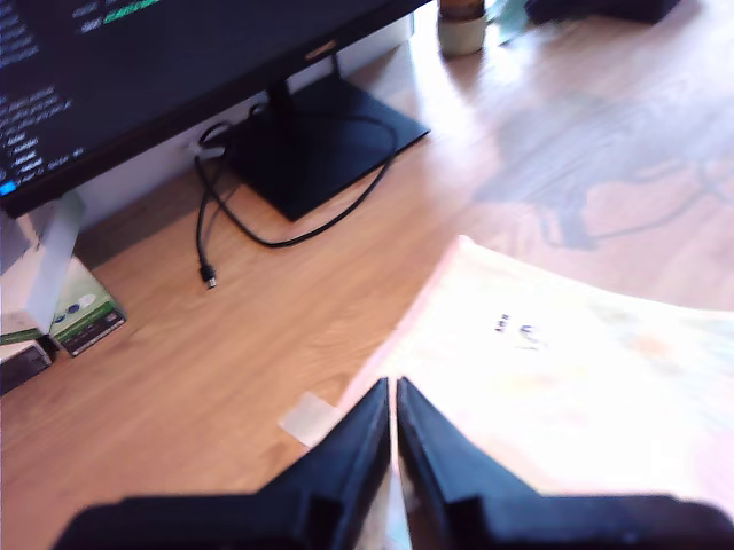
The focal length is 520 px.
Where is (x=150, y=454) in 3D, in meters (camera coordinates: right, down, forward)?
(-0.149, 0.115, 0.348)

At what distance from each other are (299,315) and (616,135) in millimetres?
350

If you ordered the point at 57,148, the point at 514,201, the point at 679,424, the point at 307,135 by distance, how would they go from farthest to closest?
the point at 307,135, the point at 514,201, the point at 57,148, the point at 679,424

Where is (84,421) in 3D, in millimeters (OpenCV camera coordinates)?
(-207, 100, 372)

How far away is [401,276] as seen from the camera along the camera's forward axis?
42.2 centimetres

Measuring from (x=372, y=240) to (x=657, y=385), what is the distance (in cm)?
24.3

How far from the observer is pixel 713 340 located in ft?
1.148

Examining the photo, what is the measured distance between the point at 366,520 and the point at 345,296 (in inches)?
12.84

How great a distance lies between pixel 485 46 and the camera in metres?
0.650

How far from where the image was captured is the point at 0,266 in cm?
40.0

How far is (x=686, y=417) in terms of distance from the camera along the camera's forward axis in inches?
12.50

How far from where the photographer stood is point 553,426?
1.070ft

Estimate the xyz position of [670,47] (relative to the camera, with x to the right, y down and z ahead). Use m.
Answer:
(0.337, -0.267, 0.594)

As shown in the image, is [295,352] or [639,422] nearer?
[639,422]

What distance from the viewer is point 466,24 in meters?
0.610

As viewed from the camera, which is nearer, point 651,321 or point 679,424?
point 679,424

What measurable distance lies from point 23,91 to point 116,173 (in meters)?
0.186

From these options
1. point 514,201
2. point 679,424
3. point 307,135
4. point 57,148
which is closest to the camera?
point 679,424

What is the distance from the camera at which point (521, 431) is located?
0.326 meters

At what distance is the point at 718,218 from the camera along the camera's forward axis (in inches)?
16.51

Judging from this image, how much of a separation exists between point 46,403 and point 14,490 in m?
0.065

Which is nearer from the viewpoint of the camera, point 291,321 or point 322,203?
point 291,321

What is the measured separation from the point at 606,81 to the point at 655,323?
0.321 metres
